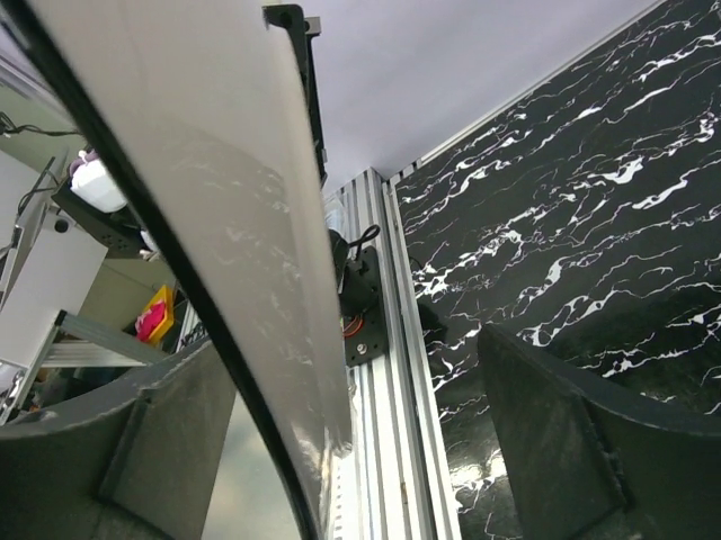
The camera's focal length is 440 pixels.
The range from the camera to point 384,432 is 52.6cm.
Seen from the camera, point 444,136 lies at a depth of 75.7cm.
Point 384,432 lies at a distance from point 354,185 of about 50.2cm.
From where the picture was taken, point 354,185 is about 86.7cm away.
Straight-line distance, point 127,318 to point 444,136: 249.6cm.
